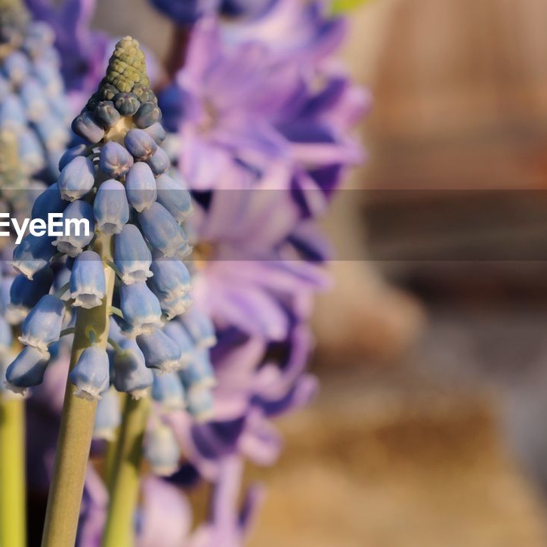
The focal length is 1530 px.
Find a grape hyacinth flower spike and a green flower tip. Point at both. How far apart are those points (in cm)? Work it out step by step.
Grape hyacinth flower spike: at (112, 285), depth ≈ 16.6 cm
Green flower tip: at (2, 7), depth ≈ 20.0 cm
Difference in the image plane ≈ 3.8 cm
Depth difference = 20.0 − 16.6 = 3.4 cm
Total distance = √(difference in the image plane² + depth difference²) = √(3.8² + 3.4²) = 5.1 cm
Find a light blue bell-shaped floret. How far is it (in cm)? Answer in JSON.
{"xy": [43, 322], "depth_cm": 16.3}
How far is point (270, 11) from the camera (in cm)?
24.1
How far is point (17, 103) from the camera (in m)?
0.201
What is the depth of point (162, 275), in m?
0.166
